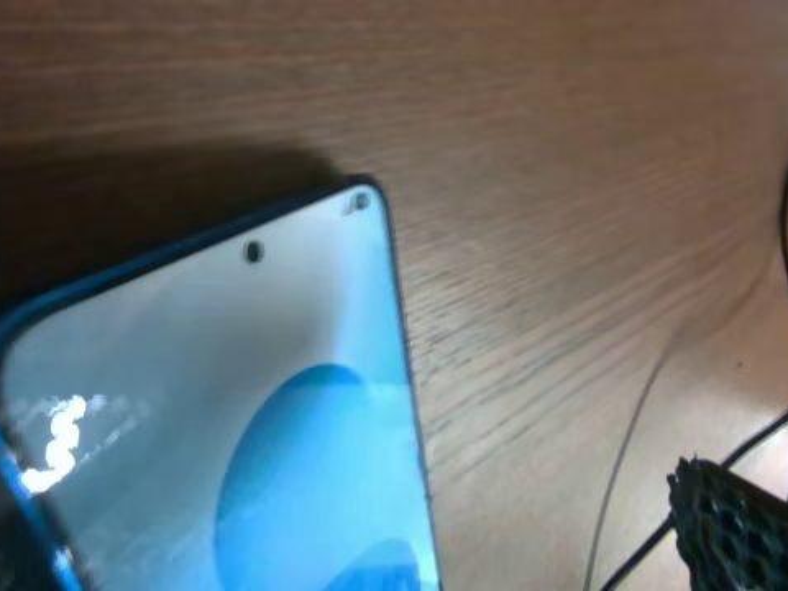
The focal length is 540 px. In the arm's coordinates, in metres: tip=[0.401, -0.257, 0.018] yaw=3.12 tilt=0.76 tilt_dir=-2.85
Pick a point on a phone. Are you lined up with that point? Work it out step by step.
Phone: at (192, 404)
Going straight down, the gripper lands at: (357, 437)
Gap right in the image ≈ -0.032 m
Gap up in the image ≈ 0.018 m
Image right, in the arm's axes = (cos(yaw), sin(yaw)) = (cos(3.12), sin(3.12)) = (-1.000, 0.022)
Image up, in the arm's axes = (-sin(yaw), cos(yaw)) = (-0.022, -1.000)
Move = gap right × image right + gap up × image up = -0.032 × (-1.000, 0.022) + 0.018 × (-0.022, -1.000) = (0.032, -0.019) m
Goal = tip + move = (0.401, -0.257) + (0.032, -0.019) = (0.433, -0.276) m
Length of the move = √(0.032² + (-0.019)²) = 0.037 m
Lined up (within 0.02 m)? 0.037 ≥ 0.02, so no
